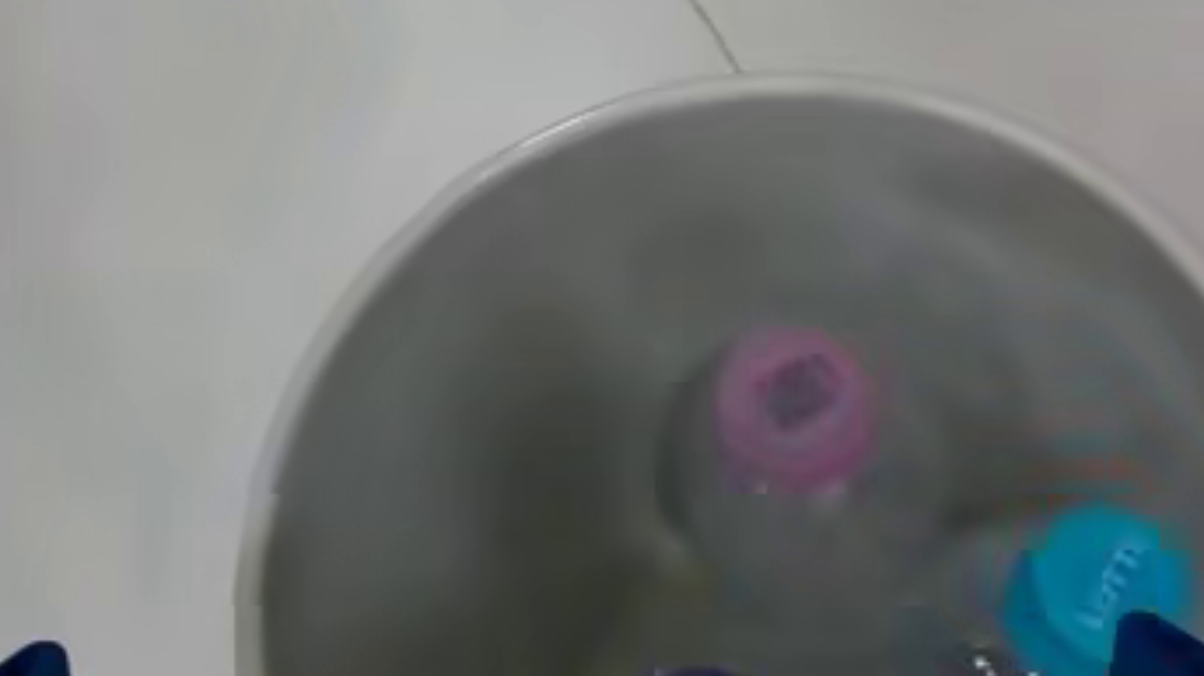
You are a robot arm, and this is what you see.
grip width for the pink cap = 3cm
